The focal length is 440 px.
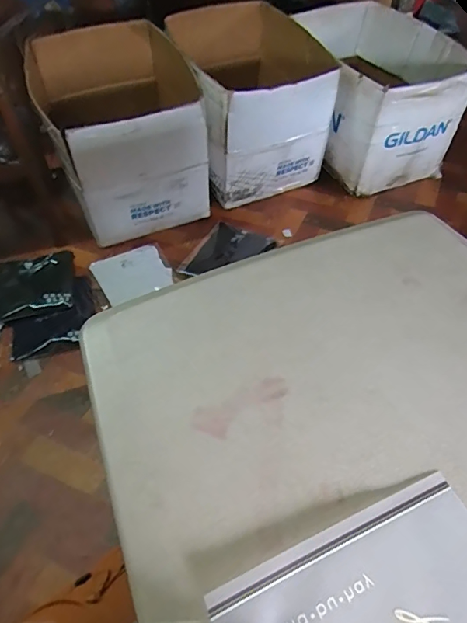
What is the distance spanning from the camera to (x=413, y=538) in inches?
12.67

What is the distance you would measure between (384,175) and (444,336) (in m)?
1.289

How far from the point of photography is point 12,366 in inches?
45.26

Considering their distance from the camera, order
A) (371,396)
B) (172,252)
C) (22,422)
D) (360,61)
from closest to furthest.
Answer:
(371,396) < (22,422) < (172,252) < (360,61)

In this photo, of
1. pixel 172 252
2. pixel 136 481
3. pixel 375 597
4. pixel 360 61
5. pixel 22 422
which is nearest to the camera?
pixel 375 597

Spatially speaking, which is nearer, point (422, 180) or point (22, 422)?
point (22, 422)

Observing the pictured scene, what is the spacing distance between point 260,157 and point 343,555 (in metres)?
1.331

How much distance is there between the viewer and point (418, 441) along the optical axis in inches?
14.51

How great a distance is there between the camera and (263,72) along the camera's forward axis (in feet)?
5.728

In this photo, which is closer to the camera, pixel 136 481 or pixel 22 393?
pixel 136 481

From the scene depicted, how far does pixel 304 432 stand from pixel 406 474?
0.086 metres

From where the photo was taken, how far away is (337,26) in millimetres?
1710

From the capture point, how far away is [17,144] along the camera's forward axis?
1.300m

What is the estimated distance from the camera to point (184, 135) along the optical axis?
1.256 m

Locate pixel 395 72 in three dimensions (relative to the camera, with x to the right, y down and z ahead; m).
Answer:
(0.640, -0.942, 1.702)

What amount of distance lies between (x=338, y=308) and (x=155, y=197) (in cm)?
105.5

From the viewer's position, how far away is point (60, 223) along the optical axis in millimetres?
1689

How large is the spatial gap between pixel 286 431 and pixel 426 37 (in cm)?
169.5

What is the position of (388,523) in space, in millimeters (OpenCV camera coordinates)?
(114, 156, 328)

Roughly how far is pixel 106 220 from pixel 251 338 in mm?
1089

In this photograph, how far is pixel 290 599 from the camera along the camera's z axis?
300 mm

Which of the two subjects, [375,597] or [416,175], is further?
[416,175]

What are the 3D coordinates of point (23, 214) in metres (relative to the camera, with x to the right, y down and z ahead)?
(-0.760, -0.355, 1.601)
